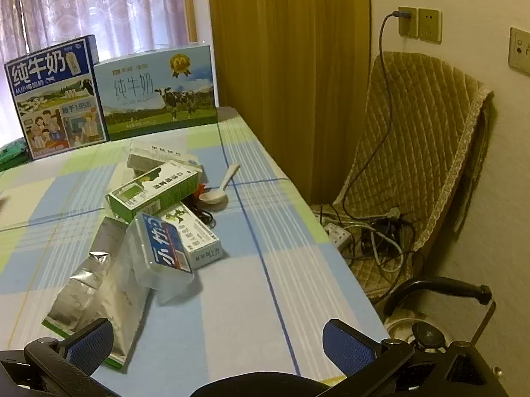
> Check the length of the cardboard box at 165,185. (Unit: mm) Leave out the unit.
127
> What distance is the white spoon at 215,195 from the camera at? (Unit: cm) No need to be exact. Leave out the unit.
48
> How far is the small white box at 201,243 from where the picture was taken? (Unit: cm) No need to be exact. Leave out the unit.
36
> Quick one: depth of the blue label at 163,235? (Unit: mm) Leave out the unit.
341
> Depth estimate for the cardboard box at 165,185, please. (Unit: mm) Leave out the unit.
421
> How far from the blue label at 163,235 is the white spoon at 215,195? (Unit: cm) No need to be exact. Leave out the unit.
17
